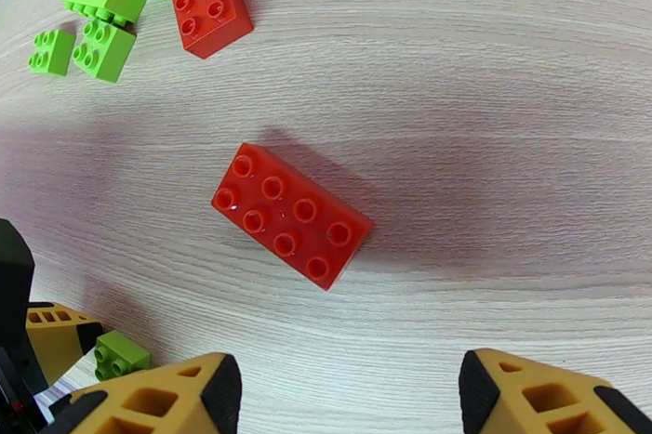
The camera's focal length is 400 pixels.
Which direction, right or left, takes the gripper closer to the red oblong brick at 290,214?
left
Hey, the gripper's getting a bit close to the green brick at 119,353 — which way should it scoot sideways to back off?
right
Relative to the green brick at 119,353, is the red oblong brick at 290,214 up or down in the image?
up
